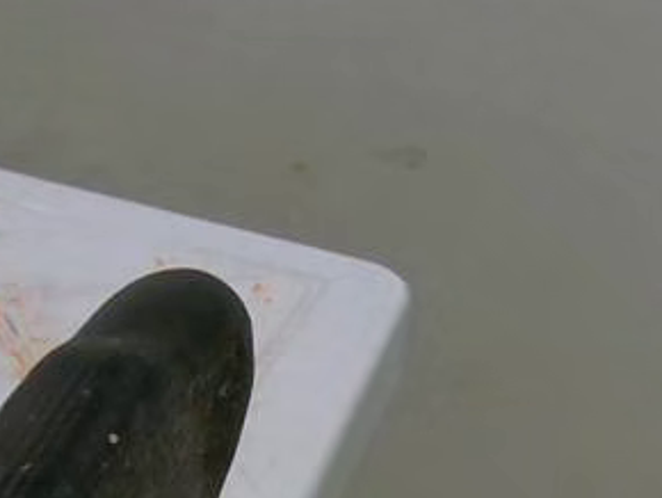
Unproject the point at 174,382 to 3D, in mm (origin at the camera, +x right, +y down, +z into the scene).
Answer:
(-13, 11, 81)

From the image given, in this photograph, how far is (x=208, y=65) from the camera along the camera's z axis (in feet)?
2.074

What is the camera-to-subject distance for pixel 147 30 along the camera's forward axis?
25.03 inches

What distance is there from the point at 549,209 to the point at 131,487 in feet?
1.805

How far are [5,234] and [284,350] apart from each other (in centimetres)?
12.5

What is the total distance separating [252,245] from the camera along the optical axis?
0.374 metres

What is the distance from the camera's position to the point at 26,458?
7.0cm

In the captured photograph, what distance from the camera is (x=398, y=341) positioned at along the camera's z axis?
345mm

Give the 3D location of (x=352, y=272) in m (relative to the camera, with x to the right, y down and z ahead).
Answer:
(0.010, 0.009, 0.361)

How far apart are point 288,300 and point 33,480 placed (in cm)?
27.5

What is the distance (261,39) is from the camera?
61.4cm

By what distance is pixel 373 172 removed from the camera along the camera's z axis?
62.6 cm

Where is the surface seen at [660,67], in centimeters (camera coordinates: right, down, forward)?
(19.9, -10.9, 54.1)

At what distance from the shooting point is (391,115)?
60.6 cm

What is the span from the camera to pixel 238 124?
643 mm
